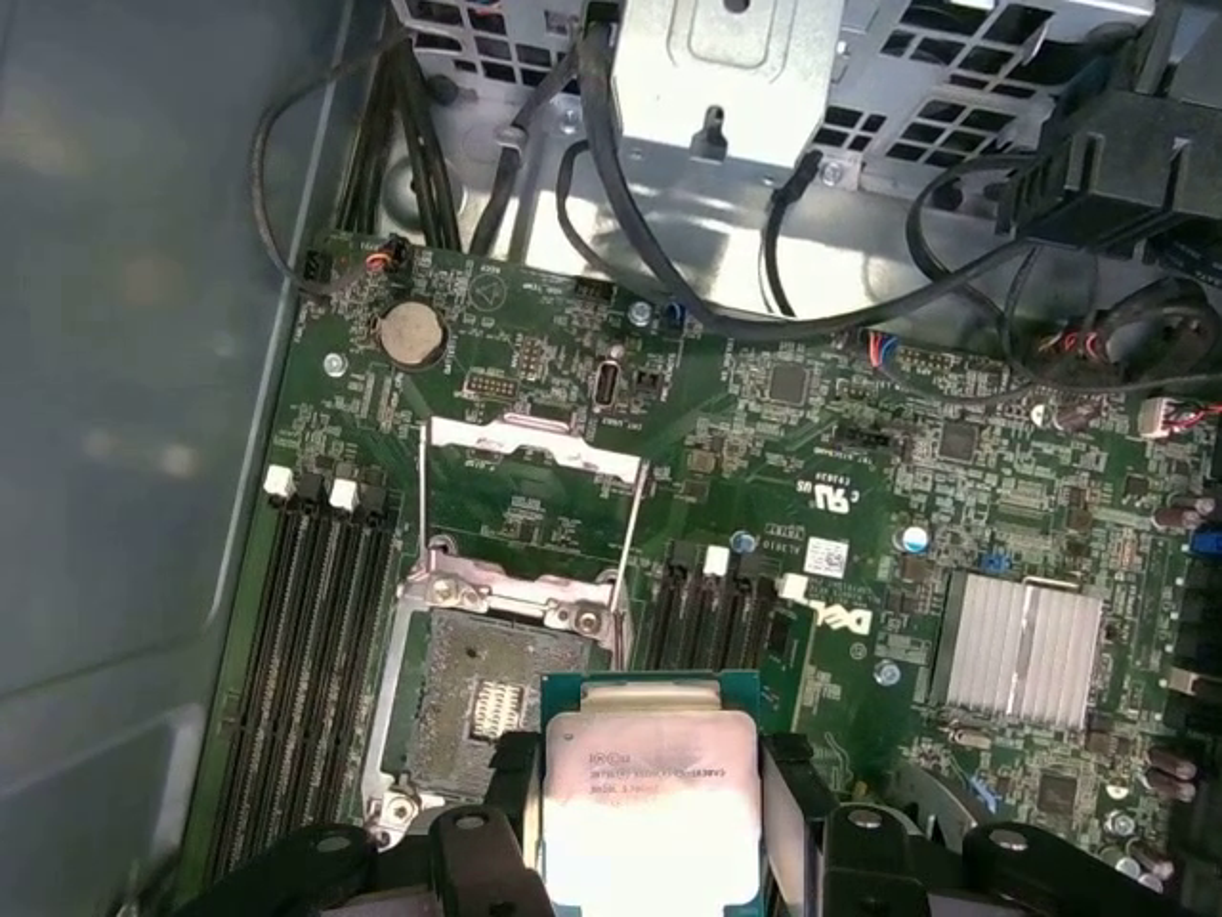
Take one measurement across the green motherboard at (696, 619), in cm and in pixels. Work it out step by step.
True size ≈ 29.8 cm
Opposite edges: (245, 563), (1162, 678)
Size in the image = √((1162 − 245)² + (678 − 563)²) = 924 px
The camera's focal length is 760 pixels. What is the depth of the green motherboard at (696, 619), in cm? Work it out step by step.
Distance = focal length × true size ÷ size in the image = 760 × 29.8 ÷ 924 = 24.5 cm
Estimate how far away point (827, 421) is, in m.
0.247
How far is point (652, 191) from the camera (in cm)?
26.3
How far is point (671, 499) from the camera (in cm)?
24.5
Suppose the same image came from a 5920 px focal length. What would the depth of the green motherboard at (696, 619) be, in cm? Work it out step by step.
Distance = focal length × true size ÷ size in the image = 5920 × 29.8 ÷ 924 = 190.9 cm
